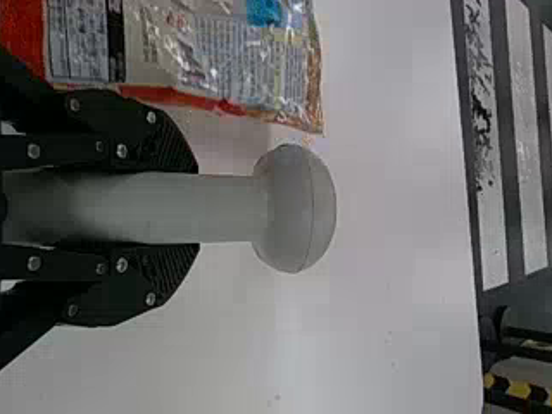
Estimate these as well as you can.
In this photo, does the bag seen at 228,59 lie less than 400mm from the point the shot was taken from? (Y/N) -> Y
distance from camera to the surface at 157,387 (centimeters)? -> about 25.6cm
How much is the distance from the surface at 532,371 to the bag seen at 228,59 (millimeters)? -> about 2463mm
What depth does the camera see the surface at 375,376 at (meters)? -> about 0.391m
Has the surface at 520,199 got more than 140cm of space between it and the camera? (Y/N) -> Y
